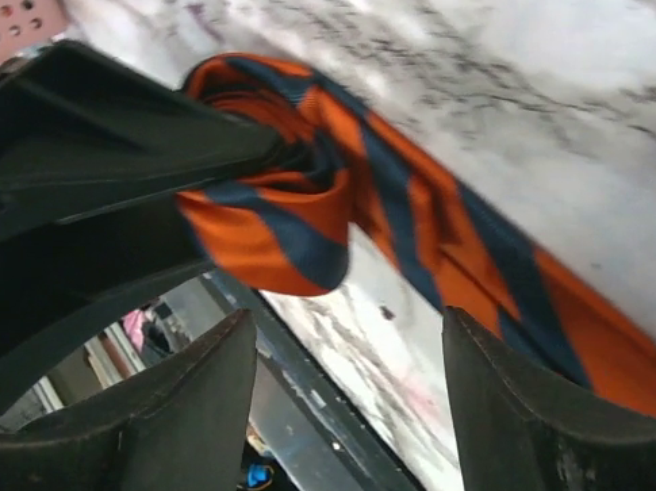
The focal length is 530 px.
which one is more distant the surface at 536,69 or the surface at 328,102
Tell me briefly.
The surface at 328,102, by depth.

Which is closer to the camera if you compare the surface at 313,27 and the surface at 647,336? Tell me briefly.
Going with the surface at 647,336.

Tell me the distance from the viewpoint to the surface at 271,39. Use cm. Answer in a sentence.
That's 19.0 cm.

